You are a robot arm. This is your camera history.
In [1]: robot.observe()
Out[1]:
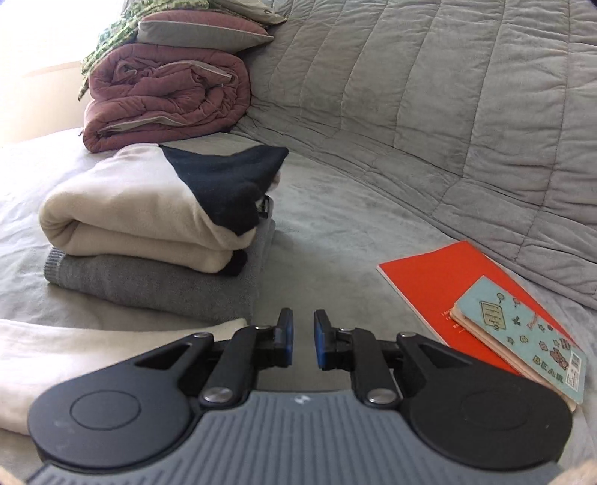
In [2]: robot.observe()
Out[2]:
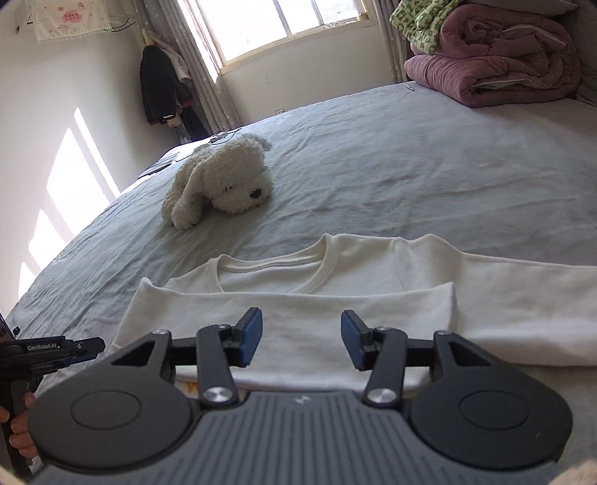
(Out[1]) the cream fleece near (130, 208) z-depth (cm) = 15.0
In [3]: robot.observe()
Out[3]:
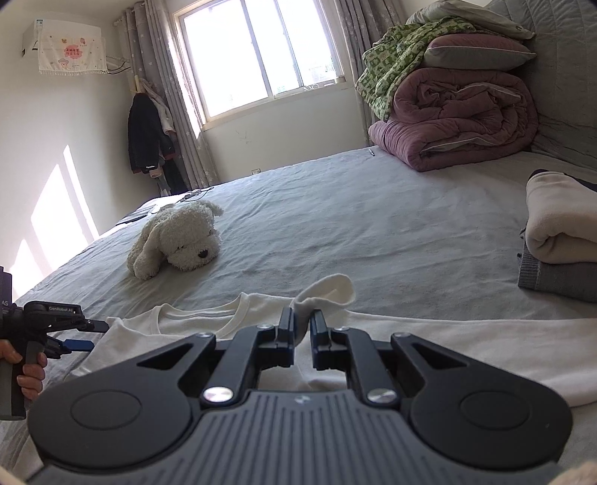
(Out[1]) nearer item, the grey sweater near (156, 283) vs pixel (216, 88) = grey sweater near (156, 283)
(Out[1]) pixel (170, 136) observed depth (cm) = 66.6
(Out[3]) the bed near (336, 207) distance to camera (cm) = 60.0
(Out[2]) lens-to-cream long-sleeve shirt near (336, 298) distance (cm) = 22.4
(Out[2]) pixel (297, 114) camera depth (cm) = 111.0
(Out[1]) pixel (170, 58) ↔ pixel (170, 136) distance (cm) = 23.6
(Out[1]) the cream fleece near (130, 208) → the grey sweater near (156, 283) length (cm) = 5.4
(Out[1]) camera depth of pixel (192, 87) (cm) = 66.2
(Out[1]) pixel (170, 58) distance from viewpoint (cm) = 59.1
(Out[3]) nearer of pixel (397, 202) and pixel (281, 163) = pixel (397, 202)
